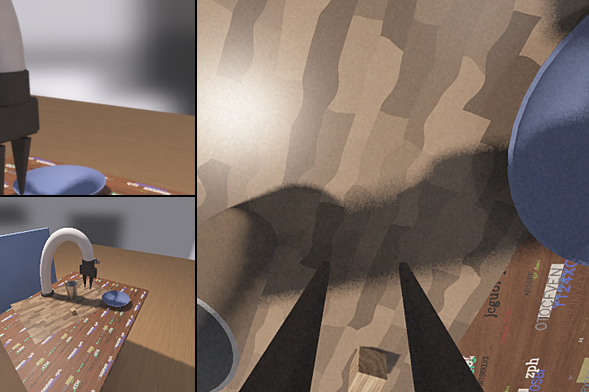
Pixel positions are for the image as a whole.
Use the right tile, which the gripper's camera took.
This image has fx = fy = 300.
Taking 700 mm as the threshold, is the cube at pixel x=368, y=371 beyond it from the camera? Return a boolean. False
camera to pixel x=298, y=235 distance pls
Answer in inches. 9.7
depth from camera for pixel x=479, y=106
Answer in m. 0.216
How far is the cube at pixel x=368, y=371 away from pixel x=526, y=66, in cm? 27.5
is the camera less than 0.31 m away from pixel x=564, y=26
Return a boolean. True
